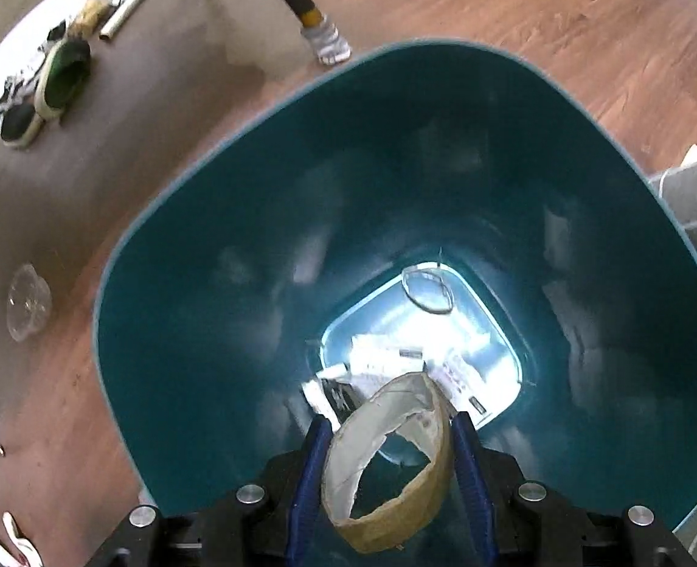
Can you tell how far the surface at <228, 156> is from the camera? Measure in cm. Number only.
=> 14.2
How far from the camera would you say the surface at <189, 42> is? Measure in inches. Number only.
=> 23.6
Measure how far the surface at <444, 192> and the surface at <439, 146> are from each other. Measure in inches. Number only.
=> 2.3
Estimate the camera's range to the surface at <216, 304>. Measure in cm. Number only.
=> 21.6
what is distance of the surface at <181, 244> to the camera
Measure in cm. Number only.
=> 16.6
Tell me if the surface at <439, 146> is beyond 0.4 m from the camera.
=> no
